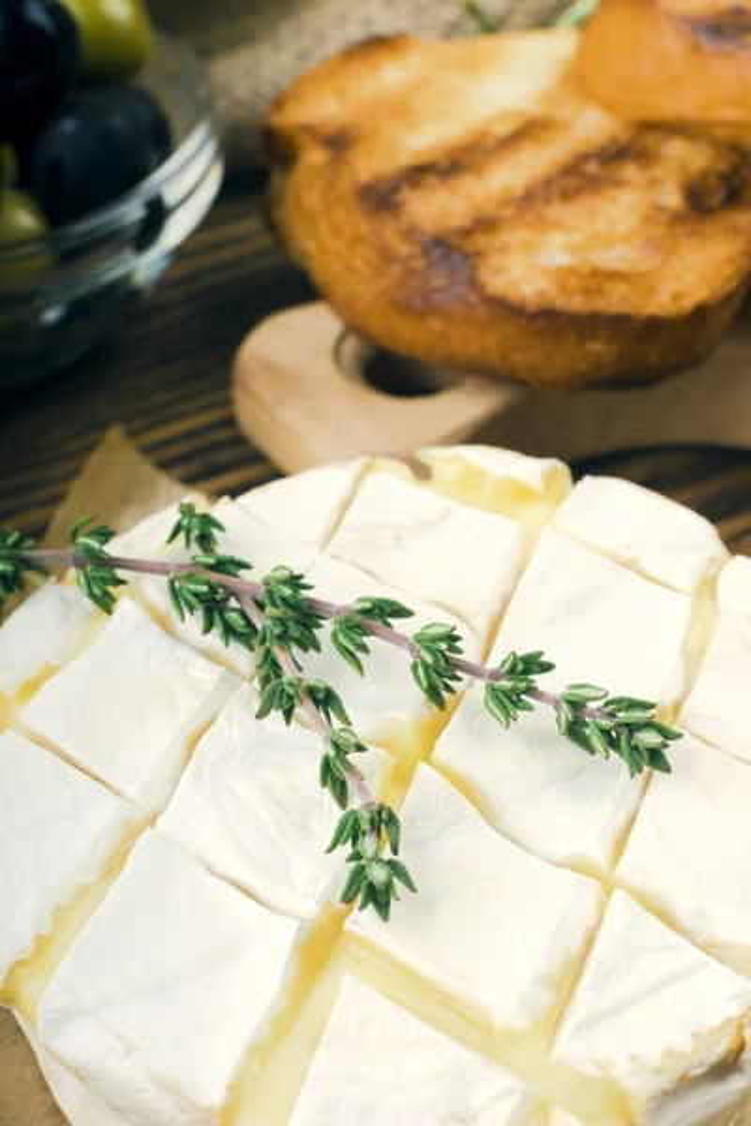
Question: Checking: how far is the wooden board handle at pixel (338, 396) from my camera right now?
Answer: about 27.8 cm

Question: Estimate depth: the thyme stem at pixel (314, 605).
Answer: about 21.1 cm

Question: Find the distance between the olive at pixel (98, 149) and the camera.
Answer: about 26.5 cm

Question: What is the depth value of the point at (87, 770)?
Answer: about 20.9 cm

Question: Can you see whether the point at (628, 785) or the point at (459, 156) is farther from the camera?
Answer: the point at (459, 156)

